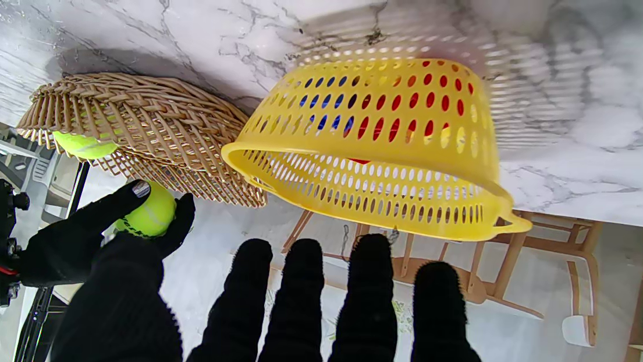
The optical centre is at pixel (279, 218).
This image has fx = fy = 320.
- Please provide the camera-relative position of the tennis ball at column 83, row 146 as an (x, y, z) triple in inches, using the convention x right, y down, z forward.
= (-8.2, -3.2, 13.2)
